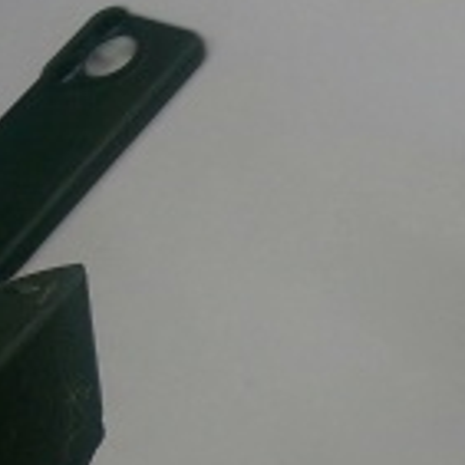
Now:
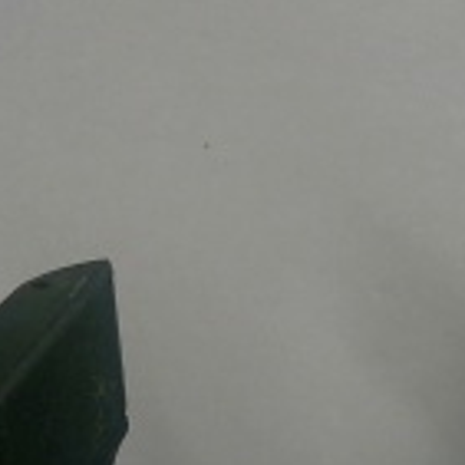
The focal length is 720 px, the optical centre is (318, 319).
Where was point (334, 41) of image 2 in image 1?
out of view
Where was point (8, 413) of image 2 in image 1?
on the gripper
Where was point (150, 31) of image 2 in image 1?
out of view
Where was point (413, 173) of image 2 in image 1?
out of view
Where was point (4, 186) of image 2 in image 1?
out of view
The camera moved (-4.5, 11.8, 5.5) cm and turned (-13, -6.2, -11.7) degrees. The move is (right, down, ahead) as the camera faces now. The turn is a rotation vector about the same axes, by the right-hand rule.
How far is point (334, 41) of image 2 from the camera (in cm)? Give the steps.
Same point in image 1: out of view, so can't triangulate
Depth ≈ 18.7 cm
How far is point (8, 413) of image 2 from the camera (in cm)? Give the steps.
Same point in image 1: it moves with the camera, so can't triangulate
Depth ≈ 6.9 cm
